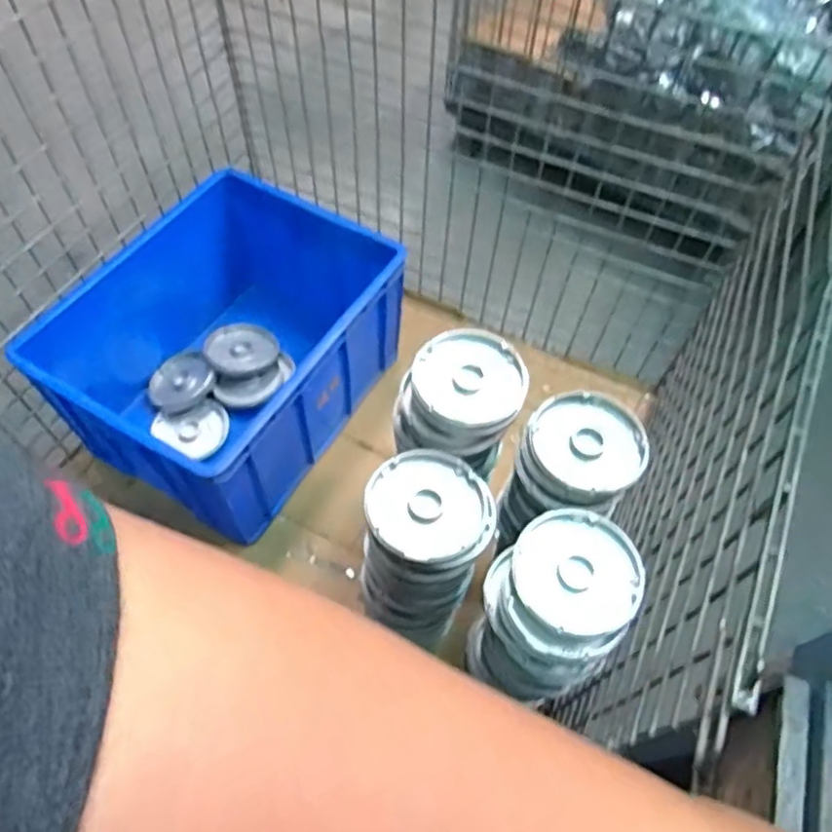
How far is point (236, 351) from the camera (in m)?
1.252
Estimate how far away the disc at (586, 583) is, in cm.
70.7
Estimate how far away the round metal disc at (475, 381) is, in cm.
79.7
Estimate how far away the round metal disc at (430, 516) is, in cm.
74.0
